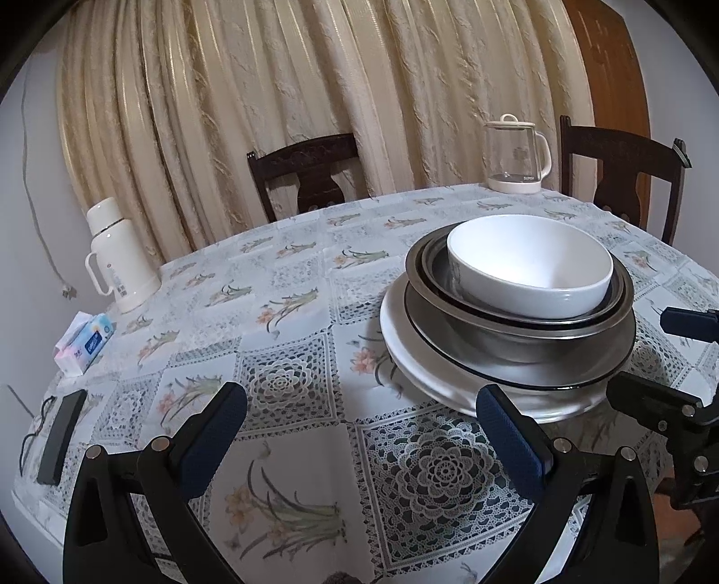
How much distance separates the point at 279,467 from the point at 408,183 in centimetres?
83.6

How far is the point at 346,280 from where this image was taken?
13.37 inches

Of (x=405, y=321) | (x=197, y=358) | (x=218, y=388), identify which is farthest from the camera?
(x=197, y=358)

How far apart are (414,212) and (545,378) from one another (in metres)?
0.474

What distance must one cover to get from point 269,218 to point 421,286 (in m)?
0.863

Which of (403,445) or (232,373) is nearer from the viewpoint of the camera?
(403,445)

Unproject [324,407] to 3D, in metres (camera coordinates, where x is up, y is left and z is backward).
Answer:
(-0.074, 0.026, -0.188)

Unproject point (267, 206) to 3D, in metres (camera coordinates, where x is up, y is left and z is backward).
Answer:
(0.336, 0.320, -0.873)

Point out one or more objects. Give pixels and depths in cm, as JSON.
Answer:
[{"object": "worktop", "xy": [287, 324], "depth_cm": 28.7}, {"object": "white plate", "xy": [404, 350], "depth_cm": 16.8}]

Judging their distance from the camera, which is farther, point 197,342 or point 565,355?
point 197,342

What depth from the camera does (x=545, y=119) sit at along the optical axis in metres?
0.745

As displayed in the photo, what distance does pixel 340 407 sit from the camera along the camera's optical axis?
0.186 m

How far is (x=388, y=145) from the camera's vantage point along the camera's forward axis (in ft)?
2.414

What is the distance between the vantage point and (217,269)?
1.593 ft

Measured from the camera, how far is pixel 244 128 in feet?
2.400

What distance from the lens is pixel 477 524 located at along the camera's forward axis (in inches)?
3.91

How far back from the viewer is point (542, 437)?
0.064 m

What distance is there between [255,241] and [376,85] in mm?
583
